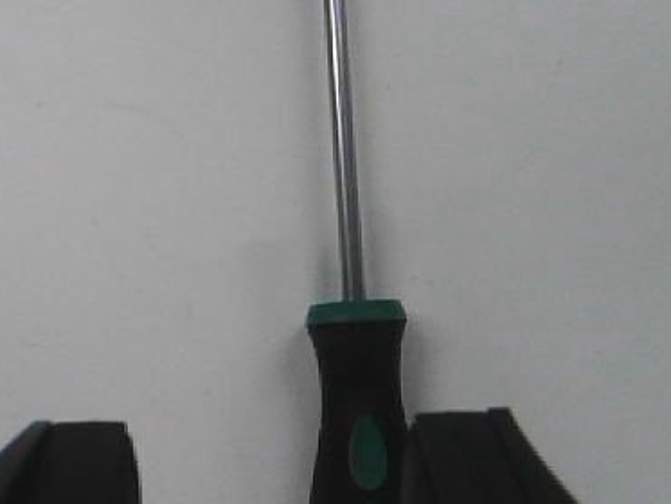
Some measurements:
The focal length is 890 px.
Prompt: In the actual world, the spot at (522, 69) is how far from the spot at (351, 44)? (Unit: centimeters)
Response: ~4.8 cm.

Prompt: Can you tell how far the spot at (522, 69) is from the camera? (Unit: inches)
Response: ~9.9 in.

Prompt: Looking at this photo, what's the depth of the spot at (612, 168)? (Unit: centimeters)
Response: ~25.1 cm.

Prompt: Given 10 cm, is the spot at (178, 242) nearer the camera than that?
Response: No.

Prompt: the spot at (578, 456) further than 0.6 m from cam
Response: No.

